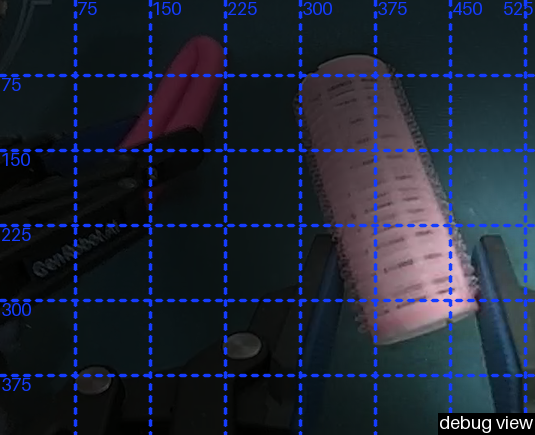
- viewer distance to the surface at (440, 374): 15.1cm
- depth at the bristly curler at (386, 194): 11.4cm
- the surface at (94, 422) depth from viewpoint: 7.0cm
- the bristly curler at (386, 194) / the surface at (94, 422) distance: 8.0cm
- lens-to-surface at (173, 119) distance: 22.9cm
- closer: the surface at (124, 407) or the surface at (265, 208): The surface at (124, 407)
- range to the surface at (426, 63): 22.7cm
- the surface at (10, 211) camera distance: 15.3cm
